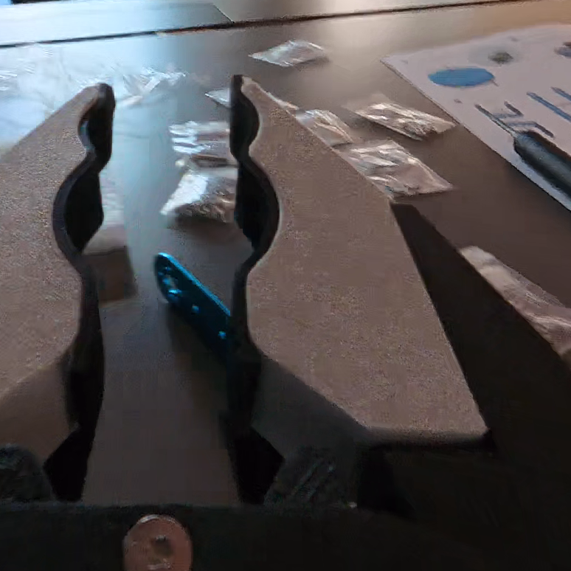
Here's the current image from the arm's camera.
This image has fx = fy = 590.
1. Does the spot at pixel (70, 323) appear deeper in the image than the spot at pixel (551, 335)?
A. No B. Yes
A
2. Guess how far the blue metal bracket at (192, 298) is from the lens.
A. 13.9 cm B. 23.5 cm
B
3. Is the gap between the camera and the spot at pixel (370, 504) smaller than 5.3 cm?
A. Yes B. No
B
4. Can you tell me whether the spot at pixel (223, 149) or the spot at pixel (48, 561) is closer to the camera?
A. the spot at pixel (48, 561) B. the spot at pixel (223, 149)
A
